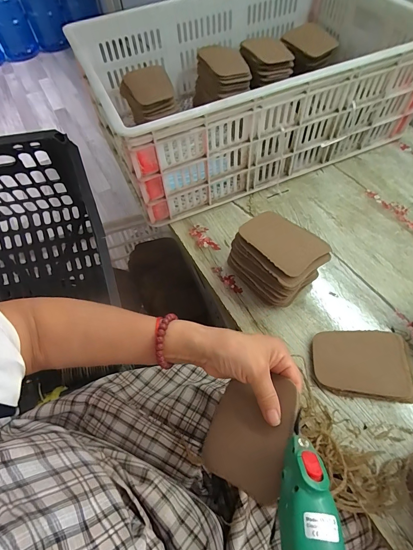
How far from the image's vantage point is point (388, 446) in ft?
1.120

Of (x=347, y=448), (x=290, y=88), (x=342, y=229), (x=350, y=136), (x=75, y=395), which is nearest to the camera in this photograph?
(x=347, y=448)

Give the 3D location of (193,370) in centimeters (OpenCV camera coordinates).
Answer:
(-2.1, 15.1, 44.8)

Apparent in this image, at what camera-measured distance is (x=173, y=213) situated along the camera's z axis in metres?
0.571

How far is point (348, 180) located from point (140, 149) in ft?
1.402

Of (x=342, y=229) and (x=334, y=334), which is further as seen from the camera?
(x=342, y=229)

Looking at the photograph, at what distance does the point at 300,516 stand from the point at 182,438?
0.618 ft

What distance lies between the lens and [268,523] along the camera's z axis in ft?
1.041

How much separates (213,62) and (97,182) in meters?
1.094

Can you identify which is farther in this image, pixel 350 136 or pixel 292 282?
pixel 350 136

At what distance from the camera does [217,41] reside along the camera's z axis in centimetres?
79.3

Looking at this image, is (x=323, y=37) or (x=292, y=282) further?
(x=323, y=37)

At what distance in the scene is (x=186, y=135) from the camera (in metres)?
0.458

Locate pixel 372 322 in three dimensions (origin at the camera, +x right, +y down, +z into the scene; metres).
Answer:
(0.248, 0.074, 0.438)

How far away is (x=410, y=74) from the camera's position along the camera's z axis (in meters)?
0.575

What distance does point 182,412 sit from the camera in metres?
0.392

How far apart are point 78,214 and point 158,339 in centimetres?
61.6

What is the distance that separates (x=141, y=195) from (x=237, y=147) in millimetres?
182

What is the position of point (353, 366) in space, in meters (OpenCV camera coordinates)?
(0.197, 0.124, 0.387)

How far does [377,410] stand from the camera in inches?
14.44

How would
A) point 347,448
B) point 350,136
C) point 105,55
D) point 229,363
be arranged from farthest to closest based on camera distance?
point 105,55
point 350,136
point 347,448
point 229,363

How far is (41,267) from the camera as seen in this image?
2.433ft

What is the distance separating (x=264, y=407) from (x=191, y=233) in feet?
1.170
